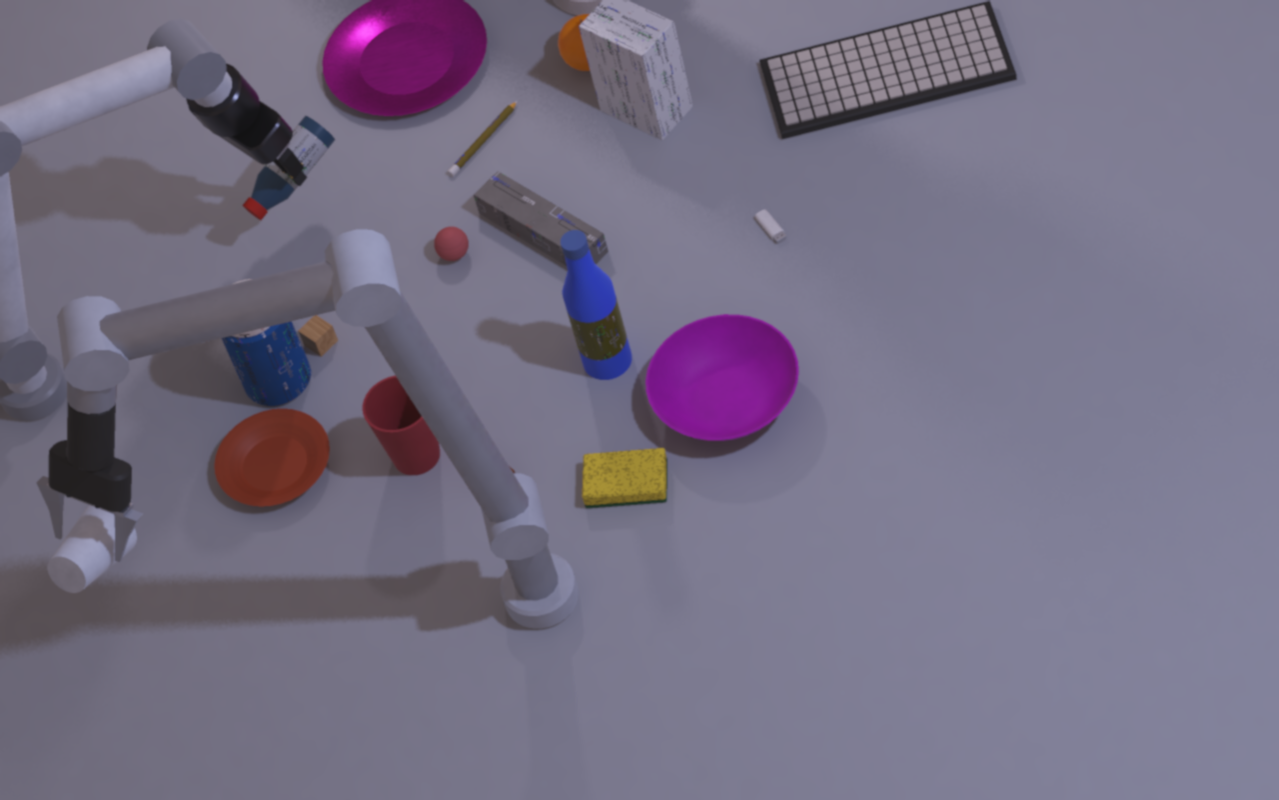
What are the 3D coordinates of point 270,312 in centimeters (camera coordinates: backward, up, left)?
(-307.2, 8.6, 36.2)

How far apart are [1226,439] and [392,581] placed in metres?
0.965

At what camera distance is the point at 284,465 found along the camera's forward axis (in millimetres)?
3731

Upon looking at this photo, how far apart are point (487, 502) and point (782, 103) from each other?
0.810 meters

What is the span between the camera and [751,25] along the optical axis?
4.025m

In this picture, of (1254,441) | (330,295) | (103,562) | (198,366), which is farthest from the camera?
(198,366)

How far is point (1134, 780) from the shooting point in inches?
130.44

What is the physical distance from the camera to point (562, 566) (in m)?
3.546

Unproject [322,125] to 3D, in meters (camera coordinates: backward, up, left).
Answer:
(-4.044, 0.354, 0.409)

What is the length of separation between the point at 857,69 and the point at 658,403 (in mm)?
557

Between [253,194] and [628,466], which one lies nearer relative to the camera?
[628,466]

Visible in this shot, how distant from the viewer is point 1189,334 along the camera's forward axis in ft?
11.925

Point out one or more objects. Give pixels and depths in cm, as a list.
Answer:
- bottle (278,182): 385.0 cm
- cup (401,427): 370.8 cm

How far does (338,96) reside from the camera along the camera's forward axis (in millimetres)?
4047

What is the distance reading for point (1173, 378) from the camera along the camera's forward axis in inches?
141.83

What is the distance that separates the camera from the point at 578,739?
3452 mm

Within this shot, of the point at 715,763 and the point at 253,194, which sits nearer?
the point at 715,763

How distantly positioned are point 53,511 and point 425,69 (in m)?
1.002
